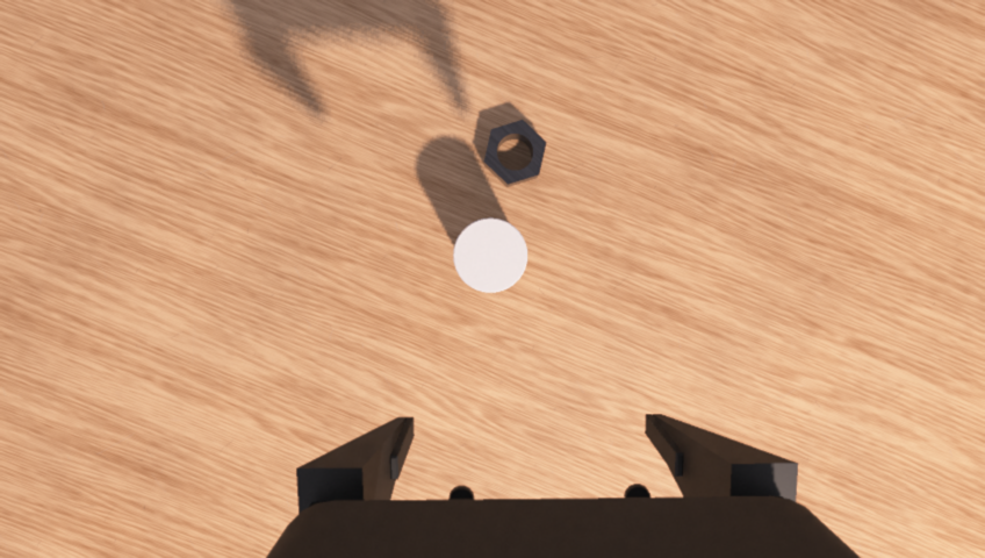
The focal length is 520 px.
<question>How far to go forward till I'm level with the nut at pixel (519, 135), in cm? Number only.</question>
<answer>14.8</answer>
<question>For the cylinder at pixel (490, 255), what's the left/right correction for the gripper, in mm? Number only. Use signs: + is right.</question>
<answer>-12</answer>
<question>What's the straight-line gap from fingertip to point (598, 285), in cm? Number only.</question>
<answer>16.9</answer>
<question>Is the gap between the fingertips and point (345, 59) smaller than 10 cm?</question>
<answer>Nope</answer>
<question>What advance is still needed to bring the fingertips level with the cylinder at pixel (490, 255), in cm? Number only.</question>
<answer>9.7</answer>
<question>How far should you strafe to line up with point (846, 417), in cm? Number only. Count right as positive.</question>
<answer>20.7</answer>
